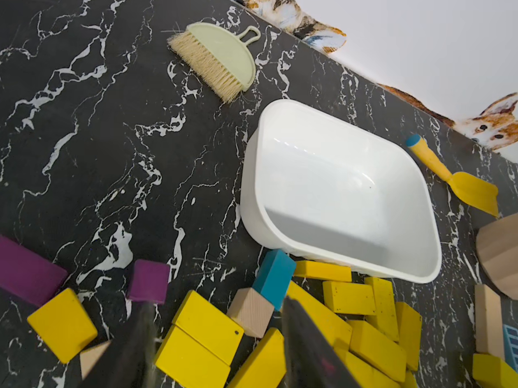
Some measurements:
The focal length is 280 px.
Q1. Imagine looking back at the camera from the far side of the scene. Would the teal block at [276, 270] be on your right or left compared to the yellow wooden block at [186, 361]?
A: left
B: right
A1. A: left

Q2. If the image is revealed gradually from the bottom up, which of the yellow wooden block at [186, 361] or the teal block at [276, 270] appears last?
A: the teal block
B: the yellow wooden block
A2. A: the teal block

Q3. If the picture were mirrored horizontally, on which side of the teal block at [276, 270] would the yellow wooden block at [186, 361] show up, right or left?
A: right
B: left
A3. A: right

